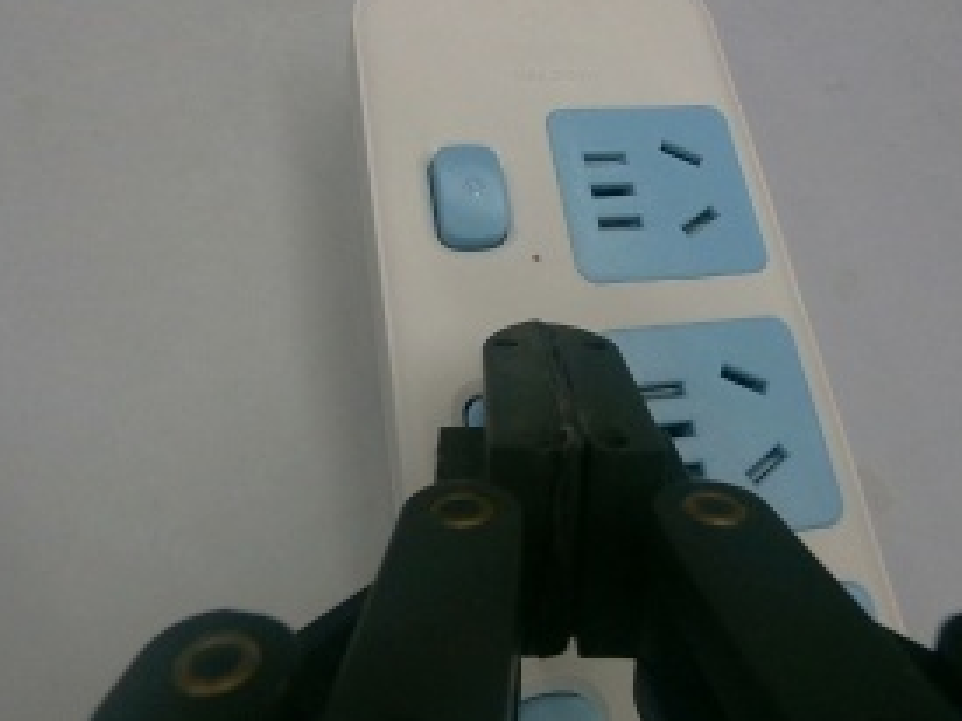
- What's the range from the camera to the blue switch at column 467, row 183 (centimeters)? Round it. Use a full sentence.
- Seen from the camera, the blue switch at column 467, row 183 lies at a depth of 12 cm.
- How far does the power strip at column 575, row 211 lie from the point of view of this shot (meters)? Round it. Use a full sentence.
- Measured from the camera, the power strip at column 575, row 211 is 0.13 m away.
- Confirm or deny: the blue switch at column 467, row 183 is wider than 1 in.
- no
